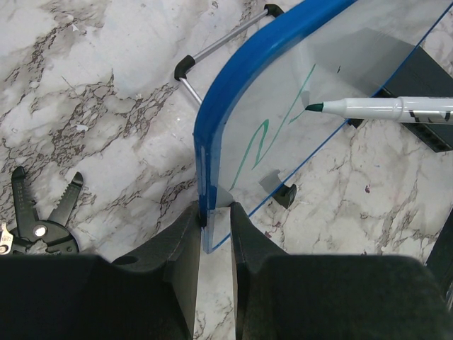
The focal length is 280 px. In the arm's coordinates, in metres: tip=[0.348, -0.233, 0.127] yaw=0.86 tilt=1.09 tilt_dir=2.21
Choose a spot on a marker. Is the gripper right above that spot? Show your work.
Marker: at (425, 110)
Going straight down, the gripper lands at: (216, 208)
Gap right in the picture: about 0.057 m
Gap up in the picture: about 0.035 m
Picture right, in the arm's axes = (cos(yaw), sin(yaw)) = (cos(0.86), sin(0.86)) = (0.652, 0.758)
Picture up, in the arm's axes = (-sin(yaw), cos(yaw)) = (-0.758, 0.652)
Move = gap right * picture right + gap up * picture up = 0.057 * (0.652, 0.758) + 0.035 * (-0.758, 0.652) = (0.011, 0.066) m
New position = tip + move = (0.348, -0.233) + (0.011, 0.066) = (0.359, -0.167) m
Length of the move = sqrt(0.011^2 + 0.066^2) = 0.067 m
Lined up (within 0.02 m)? 0.067 >= 0.02, so no
